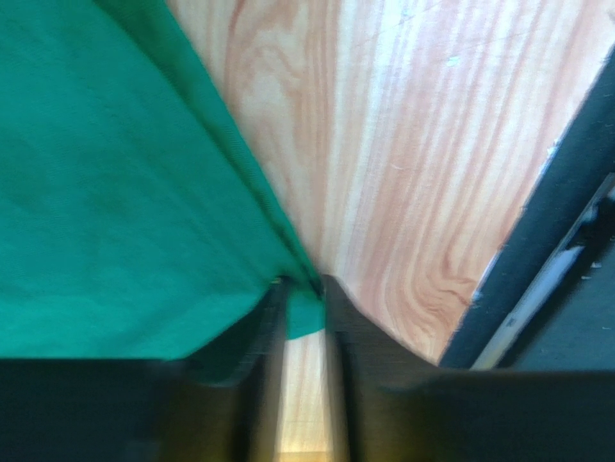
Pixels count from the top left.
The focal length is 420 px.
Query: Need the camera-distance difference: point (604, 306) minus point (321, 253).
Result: 2.7 centimetres
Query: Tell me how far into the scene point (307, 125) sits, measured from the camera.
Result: 11.0 centimetres
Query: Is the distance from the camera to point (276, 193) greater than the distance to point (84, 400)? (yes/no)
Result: Yes
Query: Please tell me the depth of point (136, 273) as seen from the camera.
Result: 14.1 centimetres
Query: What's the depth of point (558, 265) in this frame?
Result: 17.3 centimetres
